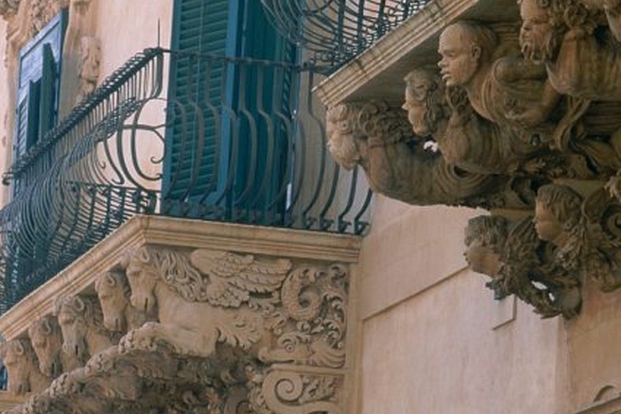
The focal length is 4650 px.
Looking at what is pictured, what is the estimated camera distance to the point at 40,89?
26.1 m

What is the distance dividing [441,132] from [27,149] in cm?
981

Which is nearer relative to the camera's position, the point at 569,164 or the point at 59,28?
the point at 569,164

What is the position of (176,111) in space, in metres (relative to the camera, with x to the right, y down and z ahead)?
(-0.55, -0.39, 19.07)

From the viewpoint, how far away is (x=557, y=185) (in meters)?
14.8

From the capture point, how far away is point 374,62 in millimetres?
15252

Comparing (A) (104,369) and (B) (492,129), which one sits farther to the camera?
(A) (104,369)

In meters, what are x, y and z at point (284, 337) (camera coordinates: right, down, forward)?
(-0.10, 0.53, 18.94)

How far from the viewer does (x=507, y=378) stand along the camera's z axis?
53.6 feet

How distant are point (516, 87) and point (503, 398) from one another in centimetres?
263

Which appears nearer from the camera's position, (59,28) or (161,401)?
(161,401)

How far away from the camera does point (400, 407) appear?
58.8ft

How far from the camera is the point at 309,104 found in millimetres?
19616

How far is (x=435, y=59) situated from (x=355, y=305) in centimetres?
416

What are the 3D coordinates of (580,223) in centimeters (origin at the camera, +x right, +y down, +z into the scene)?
(86, 5, 1484)

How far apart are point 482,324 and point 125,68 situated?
333 cm

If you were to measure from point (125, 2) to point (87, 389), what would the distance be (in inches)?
195

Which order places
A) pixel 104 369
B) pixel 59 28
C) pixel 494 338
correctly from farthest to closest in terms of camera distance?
1. pixel 59 28
2. pixel 104 369
3. pixel 494 338

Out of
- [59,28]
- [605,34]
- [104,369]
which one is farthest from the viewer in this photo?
[59,28]

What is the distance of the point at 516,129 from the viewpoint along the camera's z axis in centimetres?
1427

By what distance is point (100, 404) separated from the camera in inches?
810

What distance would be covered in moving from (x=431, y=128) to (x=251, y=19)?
5753 millimetres

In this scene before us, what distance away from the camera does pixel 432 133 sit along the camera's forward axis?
1490 centimetres
